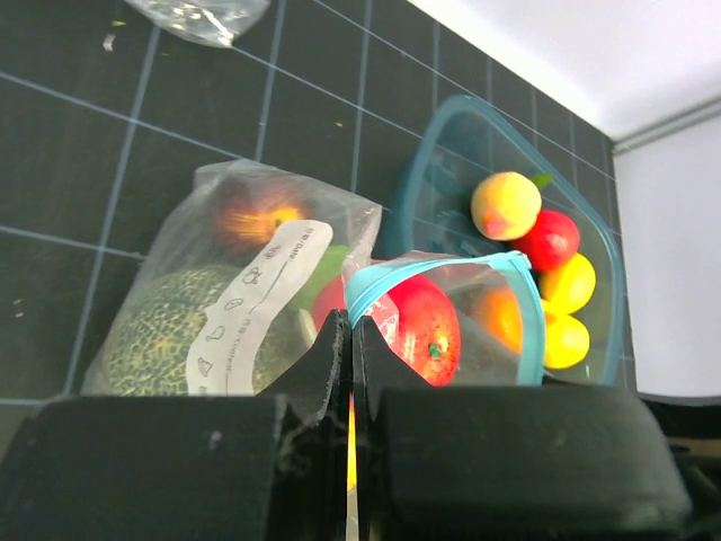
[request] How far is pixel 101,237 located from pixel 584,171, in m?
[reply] 0.726
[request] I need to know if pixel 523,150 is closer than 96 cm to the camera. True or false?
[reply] True
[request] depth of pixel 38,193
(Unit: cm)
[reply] 30.1
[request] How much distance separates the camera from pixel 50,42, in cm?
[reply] 32.4
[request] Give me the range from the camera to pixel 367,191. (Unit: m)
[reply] 0.468
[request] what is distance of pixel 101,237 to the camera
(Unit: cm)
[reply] 31.8
